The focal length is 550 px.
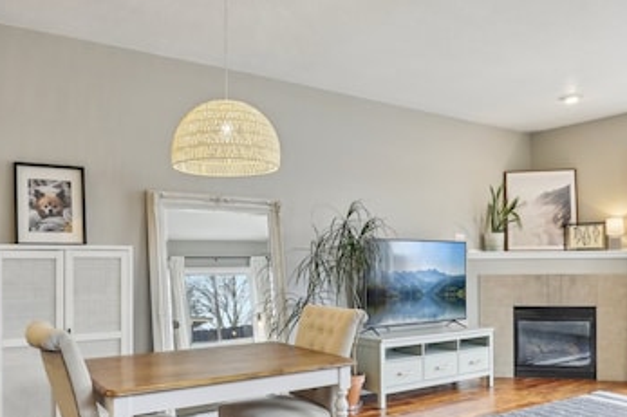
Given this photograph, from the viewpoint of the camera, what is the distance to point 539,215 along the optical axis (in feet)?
20.8

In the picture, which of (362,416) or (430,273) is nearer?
(362,416)

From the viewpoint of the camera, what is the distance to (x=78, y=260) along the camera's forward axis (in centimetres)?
322

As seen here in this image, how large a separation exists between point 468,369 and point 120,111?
12.4ft

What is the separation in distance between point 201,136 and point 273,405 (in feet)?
4.58

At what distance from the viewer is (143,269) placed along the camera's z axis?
3776 millimetres

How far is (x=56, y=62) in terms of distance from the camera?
11.8ft

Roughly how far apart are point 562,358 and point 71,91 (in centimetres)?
522

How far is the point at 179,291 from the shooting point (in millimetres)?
3853

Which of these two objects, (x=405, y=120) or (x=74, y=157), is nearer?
(x=74, y=157)

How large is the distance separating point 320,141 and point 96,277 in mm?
2365

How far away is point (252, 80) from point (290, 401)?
8.85 ft

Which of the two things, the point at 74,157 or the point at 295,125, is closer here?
the point at 74,157

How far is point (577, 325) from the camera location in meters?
5.77

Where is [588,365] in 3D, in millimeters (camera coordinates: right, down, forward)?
(2771, 1622, 5685)

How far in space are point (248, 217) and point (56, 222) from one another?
145cm

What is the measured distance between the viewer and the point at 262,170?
2735 mm

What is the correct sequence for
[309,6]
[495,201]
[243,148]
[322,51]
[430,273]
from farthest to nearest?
[495,201]
[430,273]
[322,51]
[309,6]
[243,148]

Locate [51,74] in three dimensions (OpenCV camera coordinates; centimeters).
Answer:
(-174, -87, 356)

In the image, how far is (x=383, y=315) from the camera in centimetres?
483

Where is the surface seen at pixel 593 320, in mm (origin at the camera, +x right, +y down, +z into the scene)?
(2818, 1162, 5727)

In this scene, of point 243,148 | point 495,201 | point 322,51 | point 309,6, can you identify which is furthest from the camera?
point 495,201

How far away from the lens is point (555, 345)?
575cm
